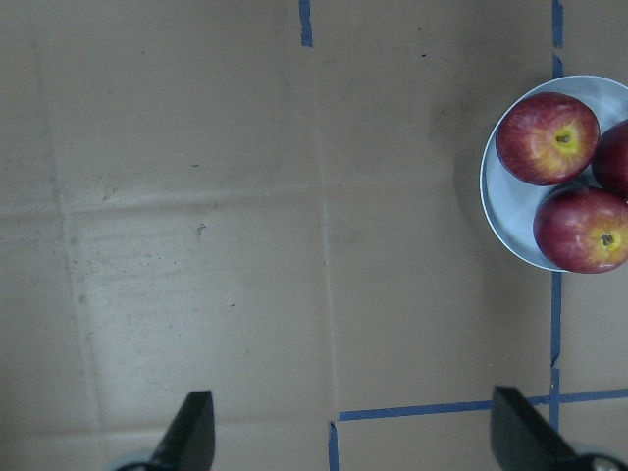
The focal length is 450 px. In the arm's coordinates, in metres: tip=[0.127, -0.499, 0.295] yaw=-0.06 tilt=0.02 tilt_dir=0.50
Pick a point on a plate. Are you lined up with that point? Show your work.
Plate: at (500, 225)
Going straight down, the gripper lands at: (325, 269)
Gap right in the image ≈ 0.172 m
Gap up in the image ≈ 0.041 m
Image right, in the arm's axes = (cos(yaw), sin(yaw)) = (cos(-0.06), sin(-0.06)) = (0.998, -0.060)
Image up, in the arm's axes = (-sin(yaw), cos(yaw)) = (0.060, 0.998)
Move = gap right · image right + gap up · image up = 0.172 · (0.998, -0.060) + 0.041 · (0.060, 0.998) = (0.174, 0.031) m
Target = tip + move = (0.127, -0.499) + (0.174, 0.031) = (0.301, -0.468) m
Distance to move = √(0.174² + 0.031²) = 0.177 m
Lined up (within 0.02 m)? 0.177 ≥ 0.02, so no
